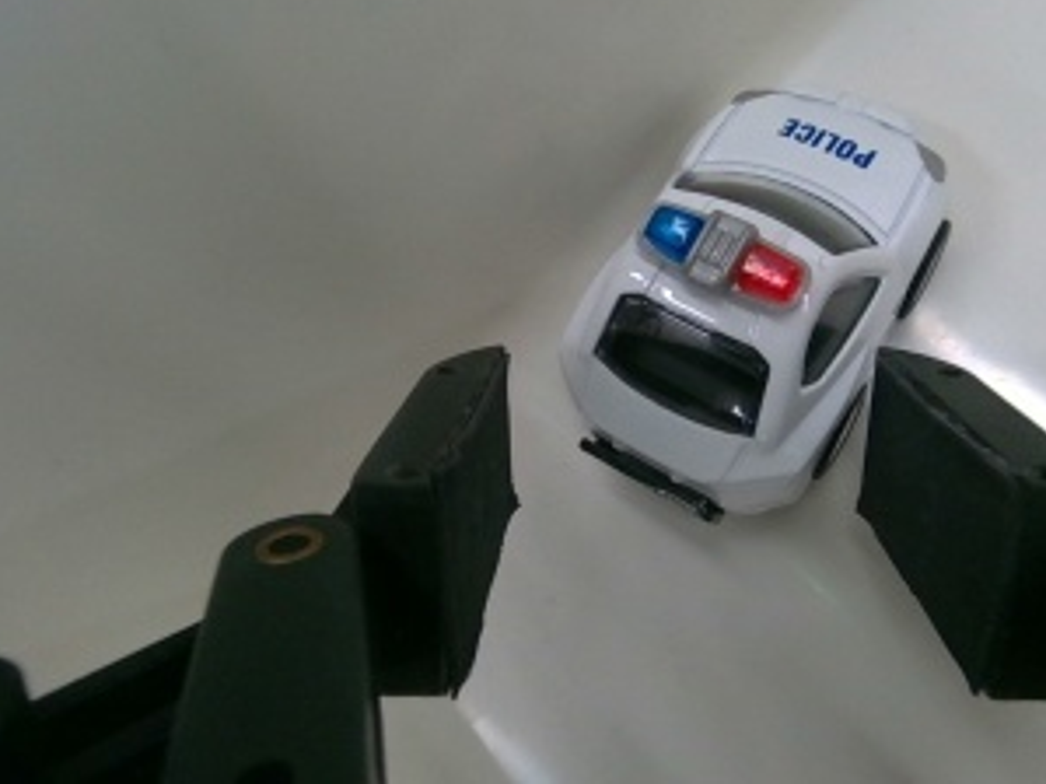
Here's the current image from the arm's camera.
| the police car at pixel (x=760, y=306) width estimate | 0.034 m. |
